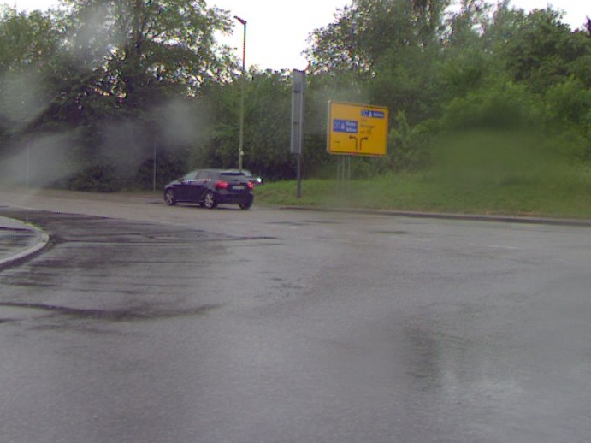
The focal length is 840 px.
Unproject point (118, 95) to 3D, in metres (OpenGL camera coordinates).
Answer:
(-11.58, 7.92, -53.68)

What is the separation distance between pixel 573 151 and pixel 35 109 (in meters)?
28.5

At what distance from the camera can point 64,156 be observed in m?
47.6

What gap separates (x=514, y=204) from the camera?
28.5 meters

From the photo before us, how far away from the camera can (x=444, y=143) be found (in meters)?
39.0

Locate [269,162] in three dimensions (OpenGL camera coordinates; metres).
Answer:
(-2.25, 4.48, -67.37)

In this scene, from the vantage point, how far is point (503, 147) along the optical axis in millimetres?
36355

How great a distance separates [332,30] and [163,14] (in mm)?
21498

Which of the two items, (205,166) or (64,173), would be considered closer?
(64,173)

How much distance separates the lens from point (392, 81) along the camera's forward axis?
173ft

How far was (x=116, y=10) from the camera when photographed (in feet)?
151

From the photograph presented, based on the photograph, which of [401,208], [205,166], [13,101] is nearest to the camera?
[401,208]

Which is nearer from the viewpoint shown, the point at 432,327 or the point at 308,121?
the point at 432,327

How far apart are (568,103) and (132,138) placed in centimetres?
2277

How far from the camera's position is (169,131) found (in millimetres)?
50044

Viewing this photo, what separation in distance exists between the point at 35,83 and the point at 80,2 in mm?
6525

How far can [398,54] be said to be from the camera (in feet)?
187

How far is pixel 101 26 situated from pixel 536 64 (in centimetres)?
3138

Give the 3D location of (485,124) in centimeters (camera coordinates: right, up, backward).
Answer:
(801, 414, -3871)

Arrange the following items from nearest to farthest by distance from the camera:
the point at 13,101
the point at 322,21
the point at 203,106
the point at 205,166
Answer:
1. the point at 13,101
2. the point at 203,106
3. the point at 322,21
4. the point at 205,166

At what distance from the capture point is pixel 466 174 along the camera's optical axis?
1303 inches

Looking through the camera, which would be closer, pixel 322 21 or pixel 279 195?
pixel 279 195

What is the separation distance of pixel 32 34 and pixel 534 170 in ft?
96.6
